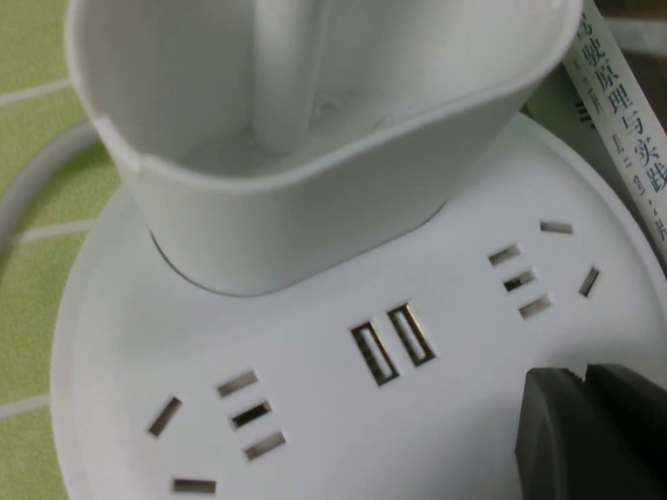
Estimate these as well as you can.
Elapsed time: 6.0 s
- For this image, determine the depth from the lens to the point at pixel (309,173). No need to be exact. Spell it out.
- Eight centimetres
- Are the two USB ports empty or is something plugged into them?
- Empty
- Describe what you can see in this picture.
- A round white power strip with sockets, USB ports and an attached open white container sits on a green cloth with pale lines, with part of a book bearing Chinese text beside it and a dark gripper at the lower right.
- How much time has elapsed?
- The elapsed time is 6.0 seconds.
